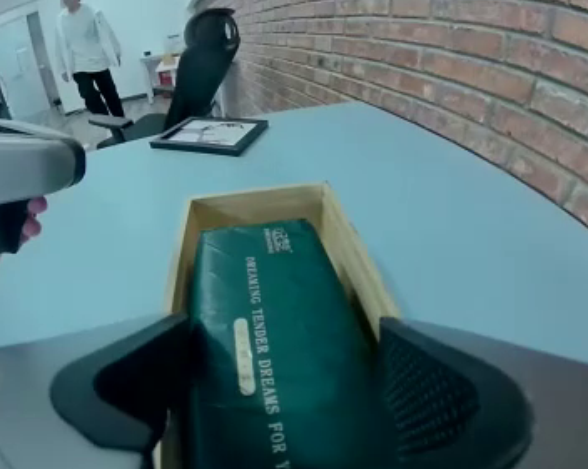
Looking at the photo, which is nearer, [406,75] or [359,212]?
[359,212]

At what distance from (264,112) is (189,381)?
1.547 meters

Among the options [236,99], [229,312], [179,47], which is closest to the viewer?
[229,312]

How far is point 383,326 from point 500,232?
0.956ft

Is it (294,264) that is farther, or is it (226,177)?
(226,177)

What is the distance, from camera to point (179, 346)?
8.2 centimetres

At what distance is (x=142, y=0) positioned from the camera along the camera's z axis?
232.7 centimetres

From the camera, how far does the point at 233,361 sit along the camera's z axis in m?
0.091

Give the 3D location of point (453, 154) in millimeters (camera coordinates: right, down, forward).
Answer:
(303, -142, 417)

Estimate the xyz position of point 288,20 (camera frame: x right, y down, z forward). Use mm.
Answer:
(-16, -878, 823)

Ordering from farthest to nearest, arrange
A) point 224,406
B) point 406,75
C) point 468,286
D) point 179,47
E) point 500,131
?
point 179,47 > point 406,75 > point 500,131 > point 468,286 > point 224,406

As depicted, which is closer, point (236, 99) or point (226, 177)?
point (226, 177)

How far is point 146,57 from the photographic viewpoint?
2861 mm

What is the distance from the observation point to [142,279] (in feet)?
0.750

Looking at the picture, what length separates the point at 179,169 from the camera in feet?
1.233

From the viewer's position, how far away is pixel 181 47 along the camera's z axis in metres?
2.973

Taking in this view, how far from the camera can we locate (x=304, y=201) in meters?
0.202

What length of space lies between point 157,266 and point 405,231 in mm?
271

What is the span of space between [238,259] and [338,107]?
60.9 cm

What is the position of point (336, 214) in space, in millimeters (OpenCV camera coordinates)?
(31, -14, 183)

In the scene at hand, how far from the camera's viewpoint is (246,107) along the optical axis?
1.745 meters

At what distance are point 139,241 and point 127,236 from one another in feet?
0.069

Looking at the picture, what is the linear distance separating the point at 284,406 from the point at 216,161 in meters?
0.383
